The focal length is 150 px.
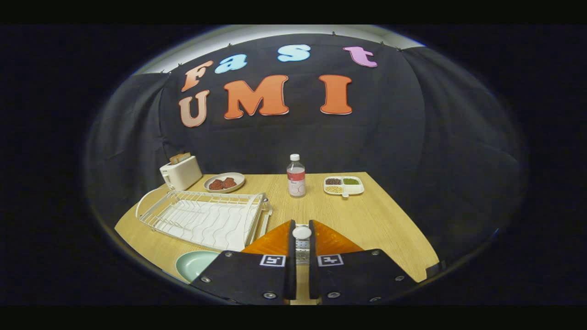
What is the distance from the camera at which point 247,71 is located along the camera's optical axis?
495mm

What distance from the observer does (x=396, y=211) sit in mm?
394

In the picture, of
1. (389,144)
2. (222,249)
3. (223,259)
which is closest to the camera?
(223,259)

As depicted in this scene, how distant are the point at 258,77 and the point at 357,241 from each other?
755 mm

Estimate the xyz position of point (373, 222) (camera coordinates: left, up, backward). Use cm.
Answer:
(-21.7, -16.8, -37.1)

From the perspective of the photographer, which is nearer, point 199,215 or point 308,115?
point 199,215

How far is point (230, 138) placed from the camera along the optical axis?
651 mm

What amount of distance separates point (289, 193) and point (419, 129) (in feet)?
2.060

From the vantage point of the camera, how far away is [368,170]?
2.293ft

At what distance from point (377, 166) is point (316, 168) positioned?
0.307 metres

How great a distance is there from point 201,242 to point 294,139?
566 millimetres

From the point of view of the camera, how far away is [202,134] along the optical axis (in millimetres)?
643

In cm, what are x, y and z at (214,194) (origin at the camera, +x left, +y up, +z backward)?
(27.1, -8.7, -43.6)

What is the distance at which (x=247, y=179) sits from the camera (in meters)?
0.665

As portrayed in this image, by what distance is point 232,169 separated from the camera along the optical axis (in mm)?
730

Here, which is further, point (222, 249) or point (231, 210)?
point (231, 210)

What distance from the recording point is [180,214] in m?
0.389

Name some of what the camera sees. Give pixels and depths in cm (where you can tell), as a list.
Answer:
- white wire dish rack [206,217]
- small holder [266,211]: 44.4 cm
- clear bottle [296,176]
- wooden table [367,220]: 38.1 cm
- pale green plate [195,263]: 22.2 cm
- white toaster [181,173]: 53.3 cm
